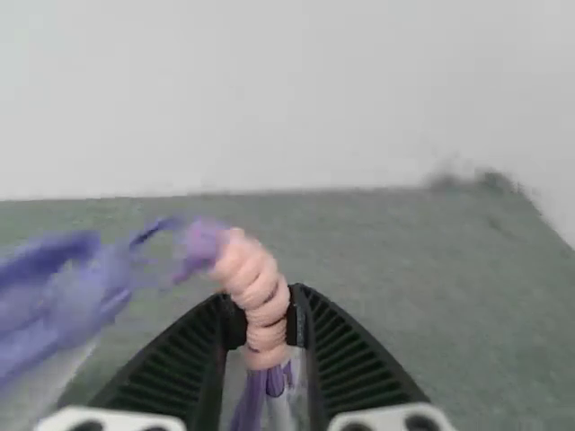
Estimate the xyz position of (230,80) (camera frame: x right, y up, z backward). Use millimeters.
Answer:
(-60, 124, -370)

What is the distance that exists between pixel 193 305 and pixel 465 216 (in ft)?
1.055

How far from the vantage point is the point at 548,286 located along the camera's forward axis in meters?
0.404

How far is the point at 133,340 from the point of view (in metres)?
0.297

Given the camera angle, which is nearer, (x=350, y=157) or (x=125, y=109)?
(x=125, y=109)

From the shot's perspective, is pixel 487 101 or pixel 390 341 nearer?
pixel 390 341

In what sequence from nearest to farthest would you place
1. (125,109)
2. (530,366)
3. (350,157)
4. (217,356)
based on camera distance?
1. (217,356)
2. (530,366)
3. (125,109)
4. (350,157)

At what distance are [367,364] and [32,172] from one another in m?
0.404

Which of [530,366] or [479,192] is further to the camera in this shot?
[479,192]

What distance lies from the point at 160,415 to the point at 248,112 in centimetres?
35.2

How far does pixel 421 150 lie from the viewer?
0.487 m

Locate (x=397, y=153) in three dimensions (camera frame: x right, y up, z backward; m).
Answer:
(0.120, 0.074, -0.482)

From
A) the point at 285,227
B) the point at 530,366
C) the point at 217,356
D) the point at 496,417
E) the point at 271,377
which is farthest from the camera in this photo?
the point at 285,227

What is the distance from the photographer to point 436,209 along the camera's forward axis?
471 millimetres

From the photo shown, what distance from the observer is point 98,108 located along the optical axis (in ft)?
1.181

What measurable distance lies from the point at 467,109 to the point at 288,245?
0.254 metres

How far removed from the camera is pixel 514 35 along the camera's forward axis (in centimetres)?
39.3

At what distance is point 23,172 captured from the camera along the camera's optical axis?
383 mm

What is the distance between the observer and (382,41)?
37.1 cm

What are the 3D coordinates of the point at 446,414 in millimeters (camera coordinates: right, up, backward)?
(108, -142, -291)

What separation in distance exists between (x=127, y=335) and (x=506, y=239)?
39.2 centimetres

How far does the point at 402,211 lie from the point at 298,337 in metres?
0.369

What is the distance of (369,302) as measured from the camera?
356 millimetres
